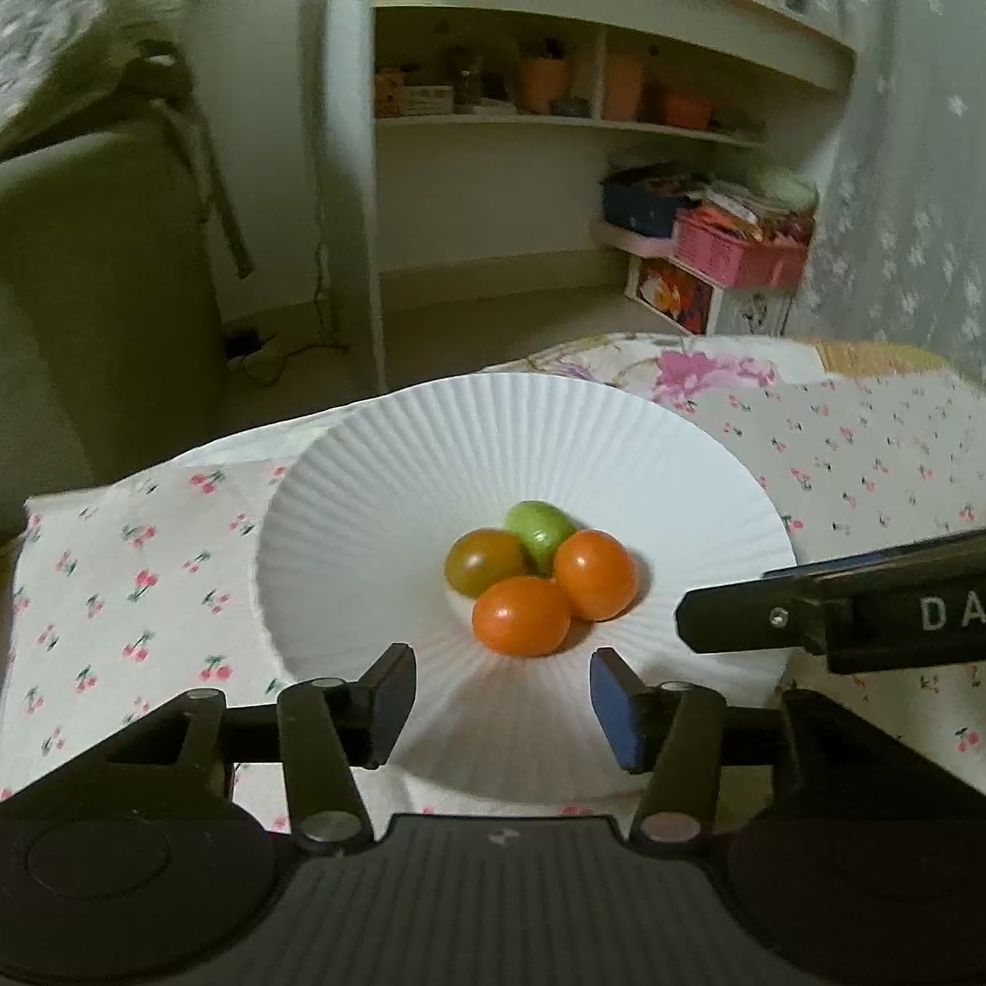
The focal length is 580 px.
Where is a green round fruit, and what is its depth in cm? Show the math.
Position in the image: (539, 523)
Edge pixels: (523, 548), (561, 510)
Apparent size = √((561 - 523)² + (548 - 510)²) = 54 px
Actual size ≈ 2.2 cm
Depth = focal length · actual size / apparent size = 580 · 2.2 / 54 = 23.6 cm
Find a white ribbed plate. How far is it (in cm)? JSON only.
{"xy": [363, 519], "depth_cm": 23.9}
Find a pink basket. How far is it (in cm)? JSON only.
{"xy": [735, 262], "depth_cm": 97.6}
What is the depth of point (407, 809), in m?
0.179
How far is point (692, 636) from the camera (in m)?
0.163
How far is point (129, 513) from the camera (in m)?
0.254
